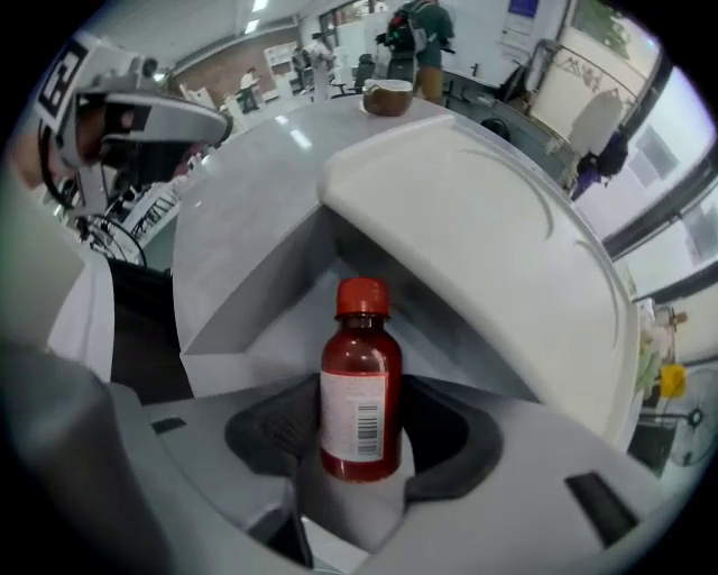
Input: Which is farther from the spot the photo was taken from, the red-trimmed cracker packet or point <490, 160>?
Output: No red-trimmed cracker packet visible.
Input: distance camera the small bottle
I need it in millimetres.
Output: 67
